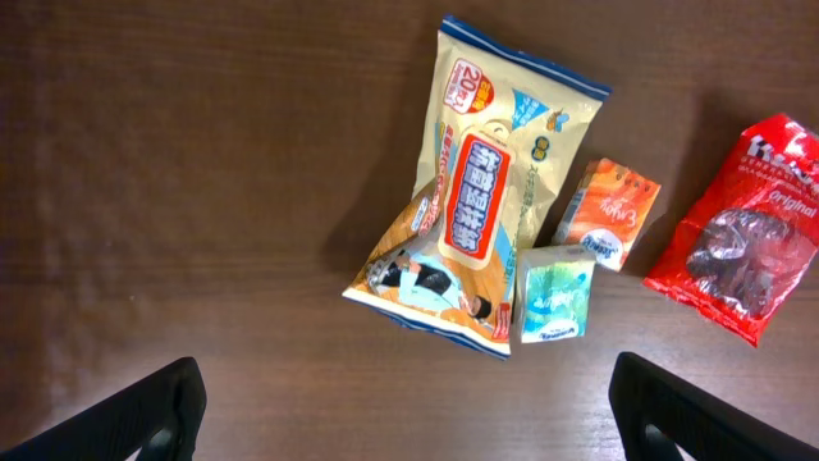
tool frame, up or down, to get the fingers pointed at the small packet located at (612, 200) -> down
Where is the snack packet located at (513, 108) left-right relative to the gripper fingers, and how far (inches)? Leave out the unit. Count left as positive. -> -3.0
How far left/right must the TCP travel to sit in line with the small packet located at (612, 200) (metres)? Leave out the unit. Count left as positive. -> -0.155
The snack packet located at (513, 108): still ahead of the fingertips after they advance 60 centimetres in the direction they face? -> no
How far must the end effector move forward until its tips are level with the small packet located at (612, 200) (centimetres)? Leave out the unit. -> 22.5
